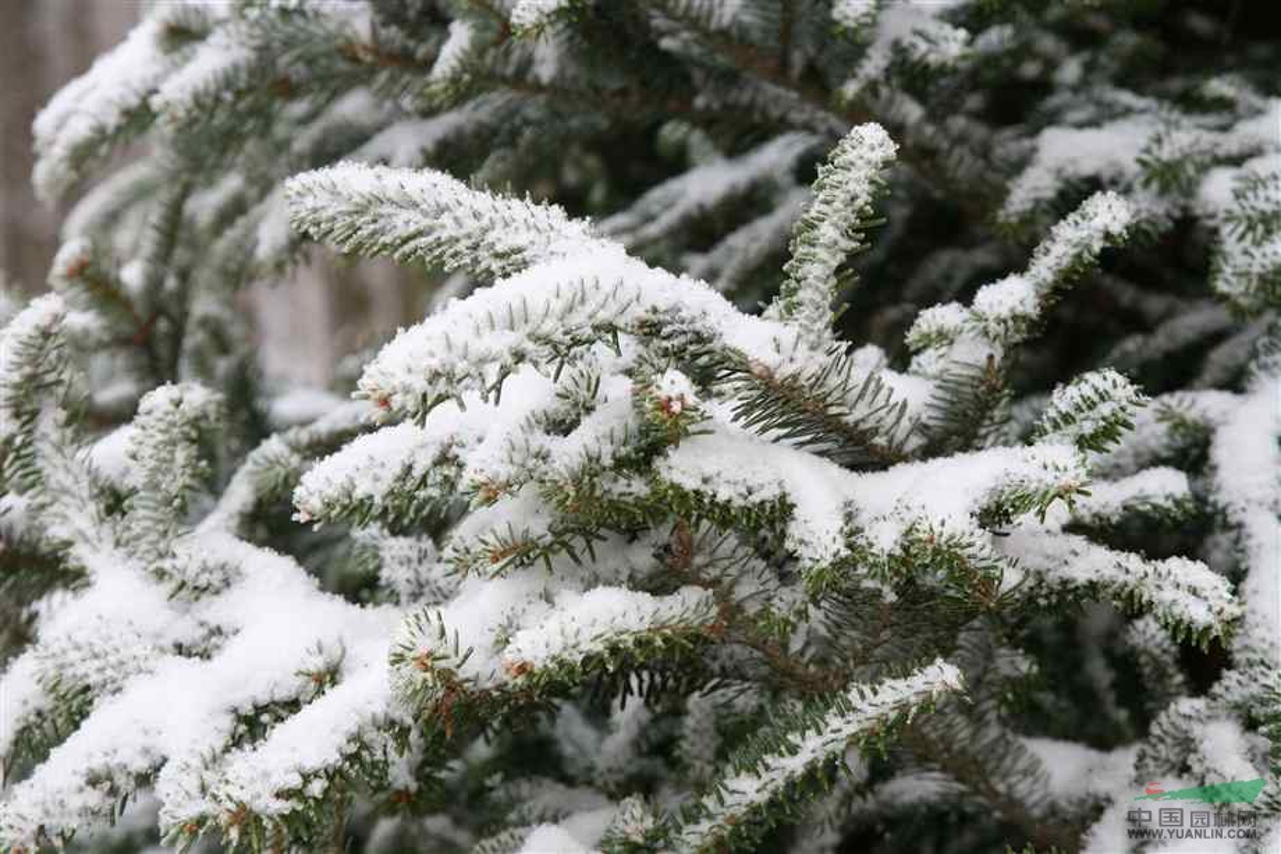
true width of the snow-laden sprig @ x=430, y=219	3.3 cm
